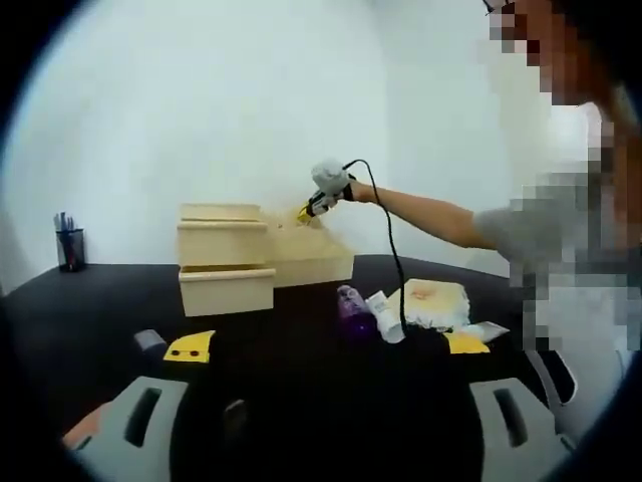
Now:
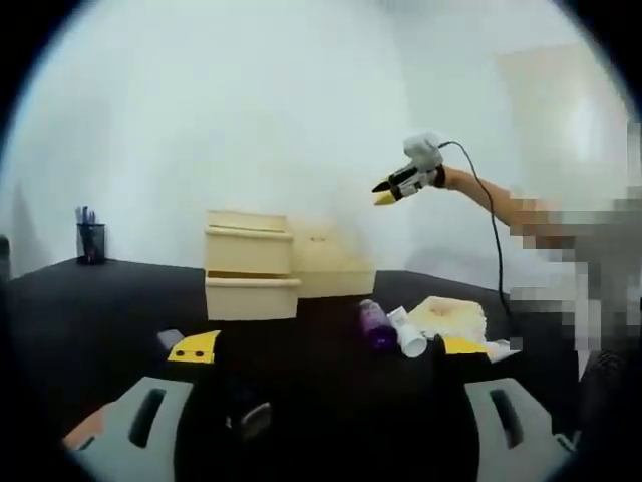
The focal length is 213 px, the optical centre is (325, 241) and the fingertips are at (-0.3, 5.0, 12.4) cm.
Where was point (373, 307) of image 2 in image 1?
[352, 293]
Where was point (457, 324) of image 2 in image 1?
[439, 307]
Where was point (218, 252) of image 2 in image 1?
[191, 246]
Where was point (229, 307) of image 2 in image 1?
[205, 302]
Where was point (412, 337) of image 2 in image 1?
[392, 323]
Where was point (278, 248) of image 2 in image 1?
[252, 238]
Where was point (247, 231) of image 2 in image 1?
[220, 223]
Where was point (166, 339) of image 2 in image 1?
[142, 340]
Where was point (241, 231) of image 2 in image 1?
[214, 223]
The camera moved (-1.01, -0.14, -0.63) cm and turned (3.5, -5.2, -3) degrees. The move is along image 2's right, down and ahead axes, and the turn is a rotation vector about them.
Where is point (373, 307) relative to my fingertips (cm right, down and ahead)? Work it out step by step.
Match in image 1: (352, 293)
Lens distortion: small
Without the rotation = (352, 293) rotated by (-3.5, 5.2, 3) degrees = (369, 310)
Shift in x = 369 − 373 = -4 px, too small to triangulate
Depth by eye ≈ 27.6 cm
Right of the camera ≈ 6.6 cm
Down from the camera ≈ 9.1 cm
Offset = (right, down, depth) − fingertips = (6.6, 9.1, 27.6) − (-0.3, 5.0, 12.4) = (6.9, 4.1, 15.2) cm
Between the fingers? no
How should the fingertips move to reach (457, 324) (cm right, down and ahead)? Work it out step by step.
Match in image 1: (439, 307)
Lens distortion: too large to triangulate
Depth by eye ≈ 23.7 cm
Right of the camera ≈ 18.4 cm
Down from the camera ≈ 11.6 cm
Offset = (right, down, depth) − fingertips = (18.4, 11.6, 23.7) − (-0.3, 5.0, 12.4) = (18.7, 6.6, 11.3) cm
Between the fingers? no
